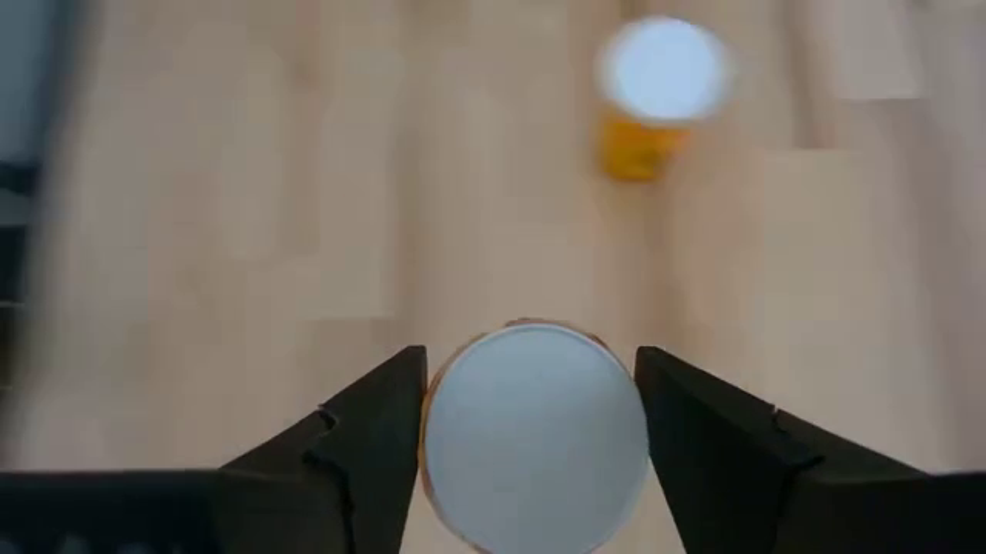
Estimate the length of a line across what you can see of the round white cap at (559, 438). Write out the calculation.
Actual size ≈ 4.3 cm
Edge pixels: (424, 438), (646, 438)
Size in the image = 646 − 424 = 222 px
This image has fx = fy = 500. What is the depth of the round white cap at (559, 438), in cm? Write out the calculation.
Depth = focal length × actual size ÷ size in the image = 500 × 4.3 ÷ 222 = 9.7 cm
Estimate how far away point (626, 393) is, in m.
0.099
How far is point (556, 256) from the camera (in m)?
0.250
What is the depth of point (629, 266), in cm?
24.6
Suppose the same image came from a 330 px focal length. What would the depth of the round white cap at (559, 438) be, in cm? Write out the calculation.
Depth = focal length × actual size ÷ size in the image = 330 × 4.3 ÷ 222 = 6.4 cm
